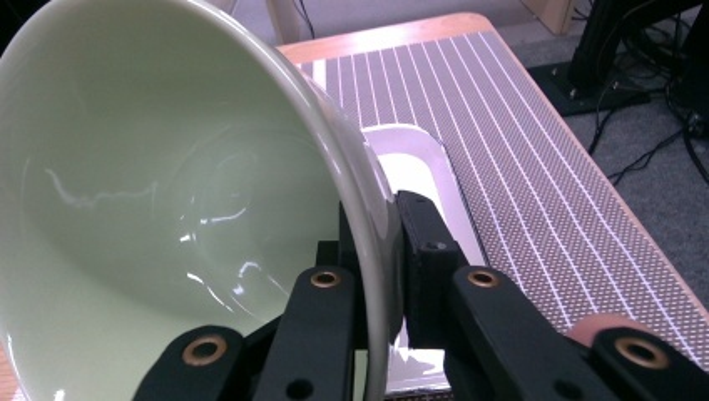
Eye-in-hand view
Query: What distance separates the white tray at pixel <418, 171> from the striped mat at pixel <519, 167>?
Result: approx 59 millimeters
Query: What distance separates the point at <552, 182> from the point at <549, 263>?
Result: approx 53 millimeters
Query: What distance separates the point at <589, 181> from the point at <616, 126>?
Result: approx 1212 millimeters
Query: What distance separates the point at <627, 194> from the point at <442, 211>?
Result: approx 1051 millimeters
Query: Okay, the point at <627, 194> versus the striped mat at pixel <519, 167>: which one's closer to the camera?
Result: The striped mat at pixel <519, 167>, I think.
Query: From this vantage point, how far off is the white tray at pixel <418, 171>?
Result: Roughly 221 millimeters from the viewpoint.
